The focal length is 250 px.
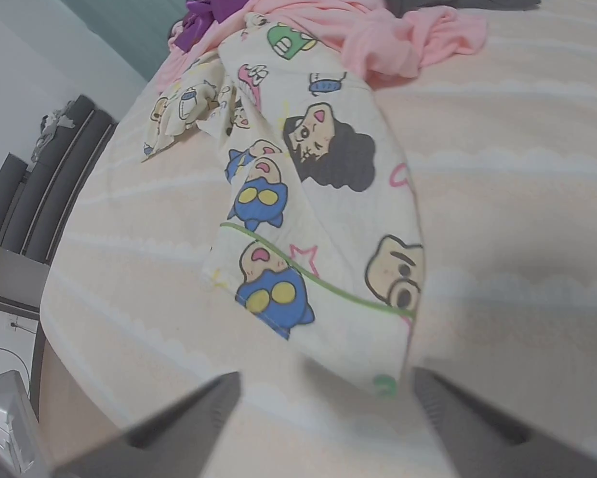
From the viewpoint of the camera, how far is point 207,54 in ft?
0.875

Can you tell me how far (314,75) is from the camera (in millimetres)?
147

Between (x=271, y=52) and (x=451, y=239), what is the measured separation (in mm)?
190

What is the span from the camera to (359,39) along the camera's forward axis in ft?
0.510

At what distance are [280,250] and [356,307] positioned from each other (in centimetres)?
5.5

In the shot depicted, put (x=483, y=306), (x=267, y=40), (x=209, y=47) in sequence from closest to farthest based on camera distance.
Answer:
1. (x=483, y=306)
2. (x=267, y=40)
3. (x=209, y=47)

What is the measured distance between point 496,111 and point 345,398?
0.197 meters

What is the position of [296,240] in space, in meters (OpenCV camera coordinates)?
(-0.001, 0.001, 0.144)

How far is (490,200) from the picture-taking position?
109 mm

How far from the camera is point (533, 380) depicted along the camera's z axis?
2.75 inches

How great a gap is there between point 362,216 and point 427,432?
10.8 centimetres

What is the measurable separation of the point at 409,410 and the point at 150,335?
0.194 meters

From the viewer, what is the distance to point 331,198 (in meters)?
0.132

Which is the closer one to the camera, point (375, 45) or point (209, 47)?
point (375, 45)

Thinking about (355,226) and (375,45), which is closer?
(355,226)

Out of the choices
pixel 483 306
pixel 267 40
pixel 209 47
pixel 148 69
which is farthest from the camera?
pixel 148 69

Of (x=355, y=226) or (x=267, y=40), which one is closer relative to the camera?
(x=355, y=226)

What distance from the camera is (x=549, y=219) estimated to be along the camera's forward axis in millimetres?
90

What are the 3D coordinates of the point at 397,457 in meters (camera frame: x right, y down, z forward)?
(0.043, 0.098, 0.083)

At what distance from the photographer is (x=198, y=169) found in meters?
0.241

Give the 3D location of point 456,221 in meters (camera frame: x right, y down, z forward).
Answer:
(0.081, -0.010, 0.114)

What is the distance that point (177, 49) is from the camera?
12.62 inches

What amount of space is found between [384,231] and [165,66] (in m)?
0.435
